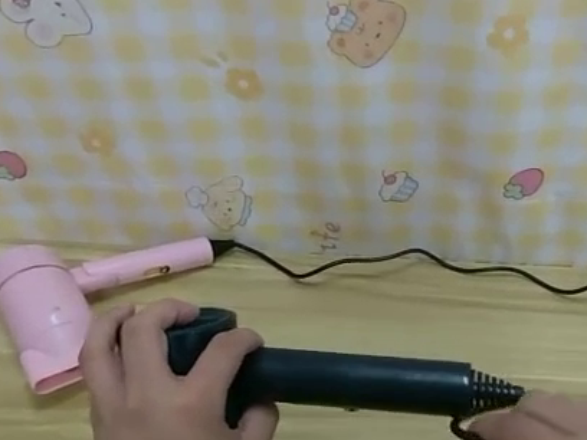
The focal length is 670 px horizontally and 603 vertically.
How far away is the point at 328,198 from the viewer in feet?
2.196

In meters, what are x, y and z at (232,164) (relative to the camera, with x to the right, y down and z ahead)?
(-0.057, -0.059, 0.654)

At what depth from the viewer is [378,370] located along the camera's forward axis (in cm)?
36.7

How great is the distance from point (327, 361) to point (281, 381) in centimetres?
2.8

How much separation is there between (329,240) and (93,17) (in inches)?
12.60

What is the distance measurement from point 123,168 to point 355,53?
0.267 m

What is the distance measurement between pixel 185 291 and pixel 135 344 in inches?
13.52

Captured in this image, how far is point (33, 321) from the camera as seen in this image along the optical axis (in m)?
0.586

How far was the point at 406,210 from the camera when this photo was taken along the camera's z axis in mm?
670

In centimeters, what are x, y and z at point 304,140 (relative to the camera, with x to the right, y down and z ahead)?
(1.1, -8.2, 62.6)

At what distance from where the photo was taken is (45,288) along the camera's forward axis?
1.999 ft

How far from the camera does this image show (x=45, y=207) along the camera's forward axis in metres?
0.727

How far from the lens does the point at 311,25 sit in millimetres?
541

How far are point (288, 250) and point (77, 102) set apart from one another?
10.14 inches

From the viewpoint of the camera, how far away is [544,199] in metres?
0.639

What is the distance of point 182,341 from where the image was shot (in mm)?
377

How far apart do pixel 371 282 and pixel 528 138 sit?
22.2 cm

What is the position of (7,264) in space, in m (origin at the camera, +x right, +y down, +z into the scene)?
(-0.249, 0.043, 0.632)
